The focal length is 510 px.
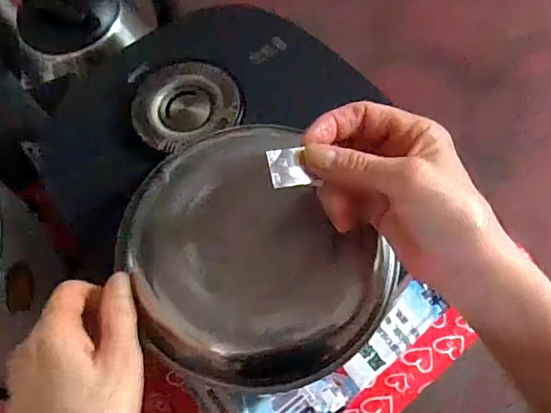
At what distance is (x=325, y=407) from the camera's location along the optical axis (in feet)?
1.743

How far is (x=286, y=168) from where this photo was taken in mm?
283

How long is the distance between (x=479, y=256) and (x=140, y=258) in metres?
0.201

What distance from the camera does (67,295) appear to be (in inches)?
11.97

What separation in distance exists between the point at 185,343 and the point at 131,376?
0.043 metres

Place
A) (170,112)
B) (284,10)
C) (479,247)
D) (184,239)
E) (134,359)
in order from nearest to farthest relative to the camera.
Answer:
(479,247)
(134,359)
(184,239)
(170,112)
(284,10)

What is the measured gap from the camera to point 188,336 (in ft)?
1.032

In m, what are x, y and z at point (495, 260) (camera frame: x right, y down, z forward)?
(0.113, 0.028, 0.258)

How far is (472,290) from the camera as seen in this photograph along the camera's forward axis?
273 mm

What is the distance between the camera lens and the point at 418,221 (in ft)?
0.870

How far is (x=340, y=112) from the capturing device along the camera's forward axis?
296 millimetres

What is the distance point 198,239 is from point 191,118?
12.2 cm

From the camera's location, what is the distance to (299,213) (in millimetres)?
330

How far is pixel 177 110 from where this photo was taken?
40.1cm

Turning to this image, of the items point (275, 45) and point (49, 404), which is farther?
point (275, 45)

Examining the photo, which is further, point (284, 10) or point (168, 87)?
point (284, 10)

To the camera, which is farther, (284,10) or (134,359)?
(284,10)

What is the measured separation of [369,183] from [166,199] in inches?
5.41

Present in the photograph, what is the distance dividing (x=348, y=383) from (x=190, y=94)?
1.110ft

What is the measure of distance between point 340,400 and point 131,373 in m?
0.316

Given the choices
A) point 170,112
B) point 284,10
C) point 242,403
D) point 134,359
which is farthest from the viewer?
point 284,10

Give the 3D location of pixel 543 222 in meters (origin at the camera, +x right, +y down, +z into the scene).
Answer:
(0.798, 0.047, 1.494)

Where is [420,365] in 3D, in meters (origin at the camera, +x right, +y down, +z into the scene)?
(0.158, 0.174, 0.553)
